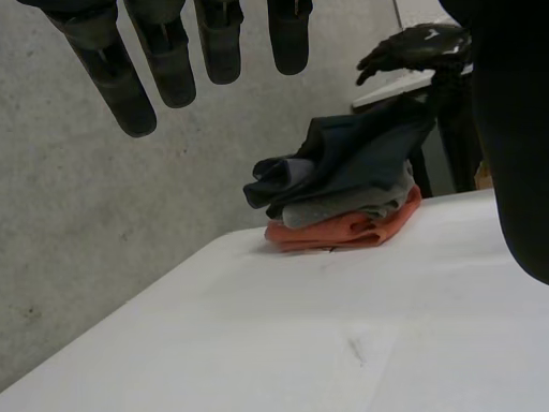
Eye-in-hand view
Operator: For this image, determine the depth of pixel [483, 381].
Robot: 30.2 cm
Operator: what is distance of pixel [388, 276] to the camera
Robot: 50.7 cm
Operator: Tell me: pixel [355, 281] or pixel [243, 364], which is nearer the camera?
Robot: Pixel [243, 364]
Operator: Along the viewing direction, how far away is pixel [141, 390]?
Robot: 46.3 cm
Operator: In this picture, how far from the camera is pixel [476, 193]?
Robot: 66.6 cm
Operator: Give me the range from the camera to pixel [424, 314].
Robot: 40.7 cm
